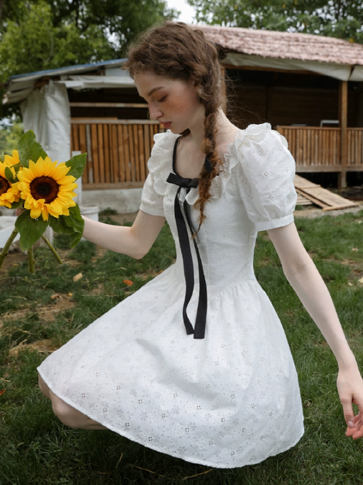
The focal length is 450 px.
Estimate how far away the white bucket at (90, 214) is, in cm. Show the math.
Endpoints: (80, 211), (99, 211)
Actual size ≈ 25.7 cm
Size in pixels = 99 − 80 = 19 px
Distance = focal length × actual size ÷ size in pixels = 450 × 25.7 ÷ 19 = 608.7 cm
